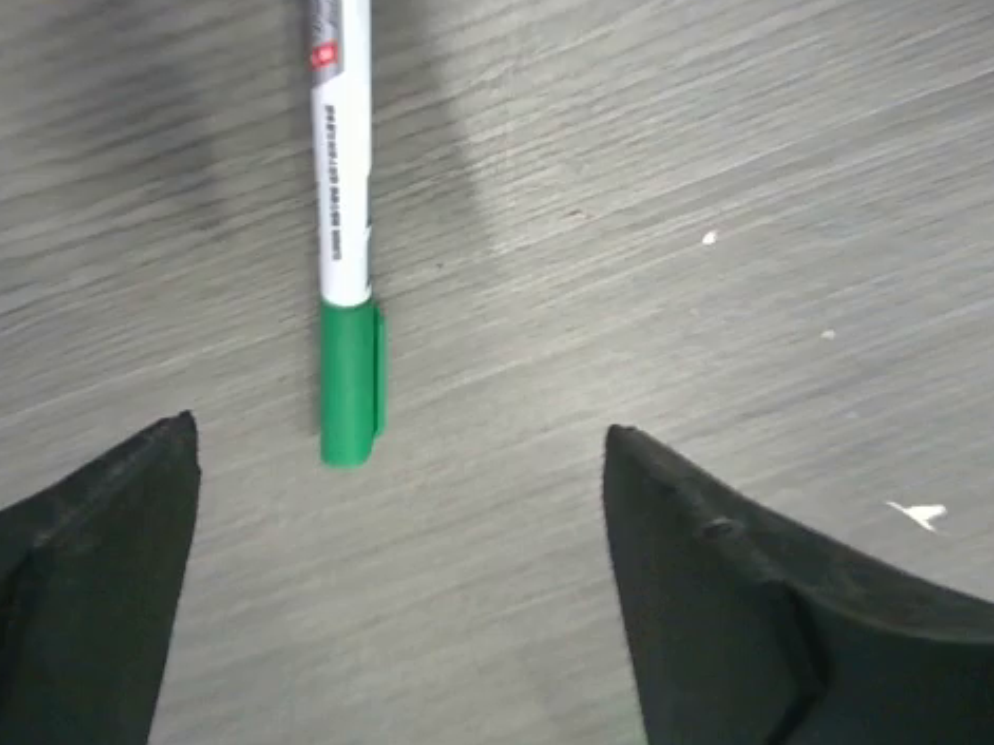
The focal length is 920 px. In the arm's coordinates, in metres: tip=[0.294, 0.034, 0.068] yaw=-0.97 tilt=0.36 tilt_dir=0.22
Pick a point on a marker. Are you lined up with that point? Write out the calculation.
Marker: pixel (355, 429)
Spot straight below the gripper: (372, 315)
Gap right in the picture ≈ -0.004 m
Gap up in the picture ≈ -0.027 m
Picture right, in the arm's axes = (cos(yaw), sin(yaw)) = (cos(-0.97), sin(-0.97)) = (0.565, -0.825)
Picture up, in the arm's axes = (-sin(yaw), cos(yaw)) = (0.825, 0.565)
Move = gap right × picture right + gap up × picture up = -0.004 × (0.565, -0.825) + (-0.027) × (0.825, 0.565) = (-0.025, -0.012) m
Target = tip + move = (0.294, 0.034) + (-0.025, -0.012) = (0.269, 0.022) m
Distance to move = √((-0.025)² + (-0.012)²) = 0.028 m
Lined up (within 0.02 m)? 0.028 ≥ 0.02, so no
